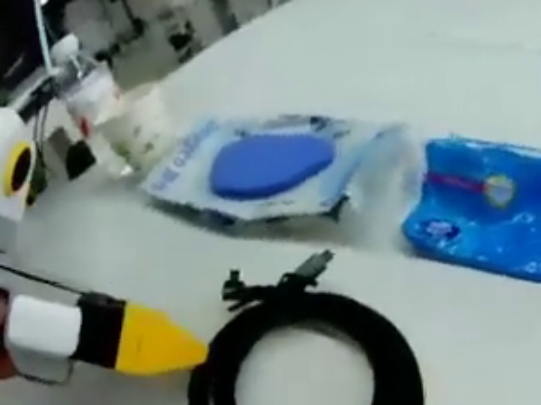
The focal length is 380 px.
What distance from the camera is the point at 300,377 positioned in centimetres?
16.0

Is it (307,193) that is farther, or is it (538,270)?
(307,193)

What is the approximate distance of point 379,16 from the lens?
1.880 feet

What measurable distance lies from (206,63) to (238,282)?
0.59 meters

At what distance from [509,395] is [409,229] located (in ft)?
0.33

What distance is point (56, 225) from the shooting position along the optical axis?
419 mm

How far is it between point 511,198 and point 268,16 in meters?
0.85

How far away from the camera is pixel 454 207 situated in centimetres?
18.9

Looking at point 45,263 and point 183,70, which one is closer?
point 45,263

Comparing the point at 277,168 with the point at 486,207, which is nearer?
the point at 486,207

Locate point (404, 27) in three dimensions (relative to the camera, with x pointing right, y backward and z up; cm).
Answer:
(17.6, -48.6, 26.3)

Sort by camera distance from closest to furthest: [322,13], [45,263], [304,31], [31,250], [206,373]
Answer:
1. [206,373]
2. [45,263]
3. [31,250]
4. [304,31]
5. [322,13]

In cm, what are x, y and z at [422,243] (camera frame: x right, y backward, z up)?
(7.7, -18.2, -2.0)

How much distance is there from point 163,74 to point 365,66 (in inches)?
159.99

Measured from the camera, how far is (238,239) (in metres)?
0.25

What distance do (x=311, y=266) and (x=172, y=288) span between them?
0.337 ft

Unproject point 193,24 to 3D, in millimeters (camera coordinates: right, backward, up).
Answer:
(-879, -3627, 1879)

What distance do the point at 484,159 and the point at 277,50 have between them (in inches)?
18.09

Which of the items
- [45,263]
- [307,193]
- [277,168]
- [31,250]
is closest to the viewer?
[307,193]

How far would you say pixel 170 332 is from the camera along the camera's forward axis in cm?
15.6

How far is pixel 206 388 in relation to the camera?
0.17 meters

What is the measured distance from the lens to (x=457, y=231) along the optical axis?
18.0 cm

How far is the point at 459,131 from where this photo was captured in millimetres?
254
